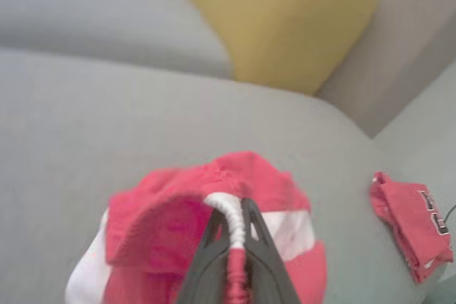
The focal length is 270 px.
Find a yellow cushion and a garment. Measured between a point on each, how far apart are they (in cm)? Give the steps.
Yellow cushion: pixel (289, 21), depth: about 64.0 cm
Garment: pixel (404, 206), depth: about 44.7 cm
Gap in the image plane: about 46.2 cm
Depth gap = 64.0 - 44.7 = 19.3 cm
Total distance = sqrt(gap in the image plane^2 + depth gap^2) = sqrt(46.2^2 + 19.3^2) = 50.1 cm
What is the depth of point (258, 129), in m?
0.416
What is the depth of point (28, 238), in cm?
17.5
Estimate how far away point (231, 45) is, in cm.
76.2
